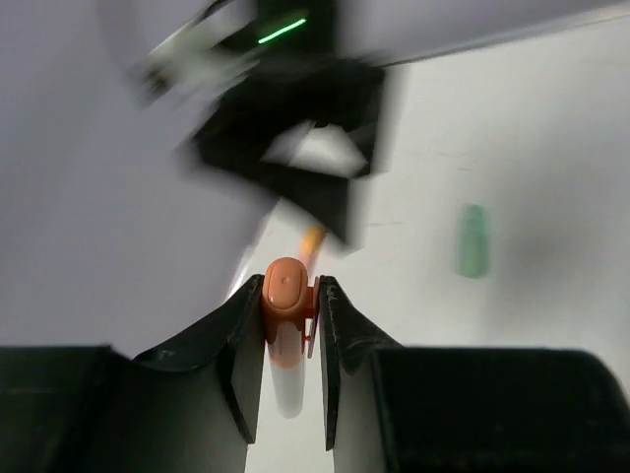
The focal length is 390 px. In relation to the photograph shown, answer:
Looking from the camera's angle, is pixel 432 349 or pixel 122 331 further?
pixel 122 331

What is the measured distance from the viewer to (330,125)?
219 millimetres

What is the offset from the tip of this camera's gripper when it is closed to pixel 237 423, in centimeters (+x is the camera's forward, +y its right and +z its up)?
(-5.9, -1.1, -2.6)

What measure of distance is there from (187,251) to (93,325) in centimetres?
17.6

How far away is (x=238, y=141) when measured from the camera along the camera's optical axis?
0.210m

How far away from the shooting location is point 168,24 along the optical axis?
55.5cm

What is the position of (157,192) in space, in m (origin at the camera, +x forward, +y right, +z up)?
(0.590, -0.229, 0.073)

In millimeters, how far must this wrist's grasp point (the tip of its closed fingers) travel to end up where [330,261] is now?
407

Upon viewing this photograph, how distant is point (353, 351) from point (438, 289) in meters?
0.388

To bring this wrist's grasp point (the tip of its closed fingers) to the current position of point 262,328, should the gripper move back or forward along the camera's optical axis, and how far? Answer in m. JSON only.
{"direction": "back", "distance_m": 0.018}

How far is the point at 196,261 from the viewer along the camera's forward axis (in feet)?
2.159

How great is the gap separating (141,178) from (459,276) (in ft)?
1.500

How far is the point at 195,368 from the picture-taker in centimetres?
6.0

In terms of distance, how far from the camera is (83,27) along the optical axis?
485 mm

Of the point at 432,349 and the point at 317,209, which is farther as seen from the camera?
the point at 317,209

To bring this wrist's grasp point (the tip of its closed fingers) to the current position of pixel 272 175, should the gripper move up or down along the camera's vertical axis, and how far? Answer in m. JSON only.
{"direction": "up", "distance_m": 0.053}

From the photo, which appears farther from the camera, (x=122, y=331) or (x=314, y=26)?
(x=122, y=331)

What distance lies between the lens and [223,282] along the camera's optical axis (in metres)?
0.705

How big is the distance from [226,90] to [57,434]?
207 mm

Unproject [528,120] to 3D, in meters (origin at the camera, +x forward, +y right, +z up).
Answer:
(0.446, 0.257, 0.139)

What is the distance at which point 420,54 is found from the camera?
61.4cm

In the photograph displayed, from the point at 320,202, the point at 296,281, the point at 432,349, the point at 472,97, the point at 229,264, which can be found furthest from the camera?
the point at 229,264

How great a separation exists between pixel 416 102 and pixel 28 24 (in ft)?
1.658

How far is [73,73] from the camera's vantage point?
48.7cm

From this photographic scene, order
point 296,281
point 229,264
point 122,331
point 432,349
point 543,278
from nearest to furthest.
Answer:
point 432,349 → point 296,281 → point 543,278 → point 122,331 → point 229,264

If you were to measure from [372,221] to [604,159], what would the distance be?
264 millimetres

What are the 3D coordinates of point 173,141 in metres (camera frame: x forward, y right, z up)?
(0.593, -0.206, 0.152)
